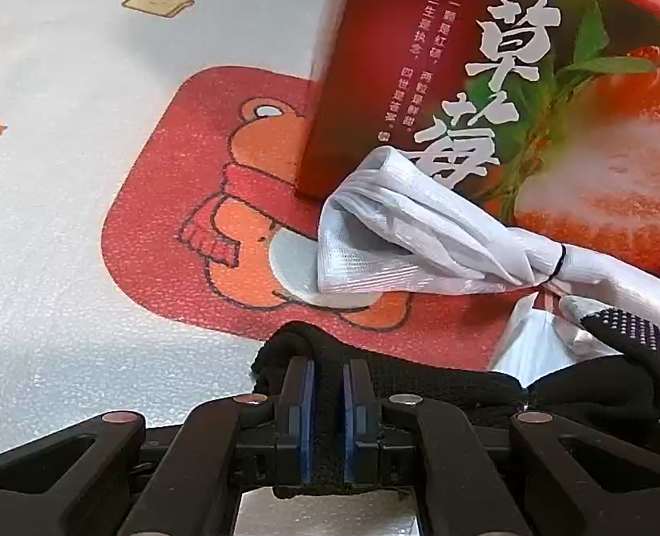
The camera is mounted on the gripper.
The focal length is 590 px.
Query: Looking at this photo, what's the depth of the spot at [165, 252]?
Result: 8.4 in
Query: Camera-to-spot at [286, 112] range?
Result: 11.7 in
Query: depth from camera for the spot at [548, 387]
Result: 7.0 in
Query: What's the range from the camera to the spot at [136, 363]?
Result: 7.0 in
